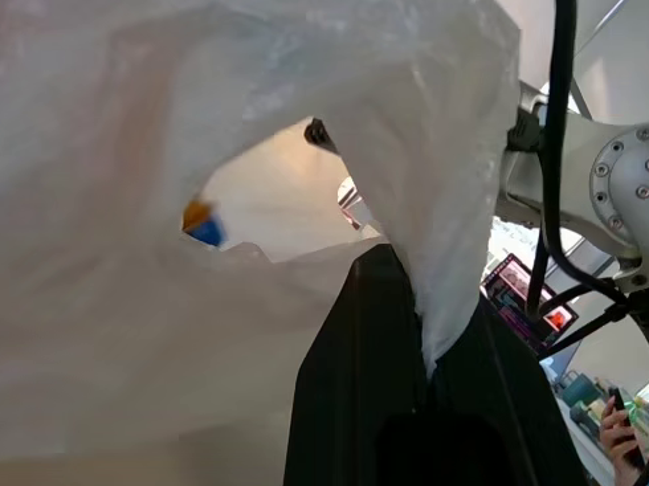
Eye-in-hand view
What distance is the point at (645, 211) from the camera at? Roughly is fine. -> 0.20 meters
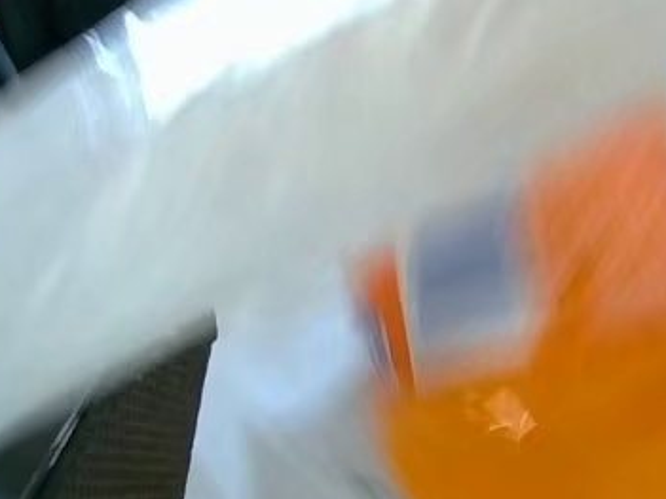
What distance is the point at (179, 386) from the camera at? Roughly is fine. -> 0.10 meters
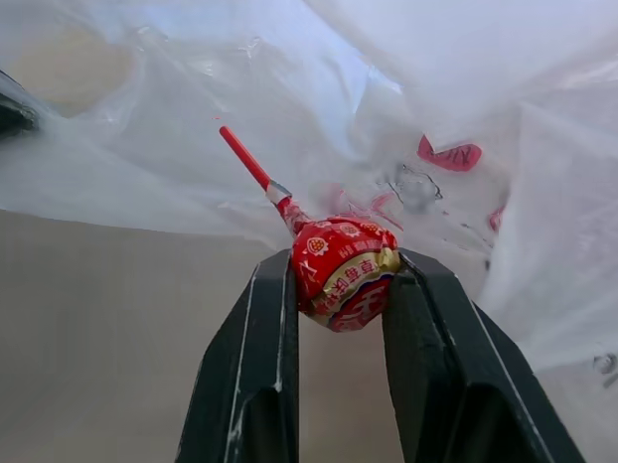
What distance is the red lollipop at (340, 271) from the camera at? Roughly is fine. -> 0.08 meters
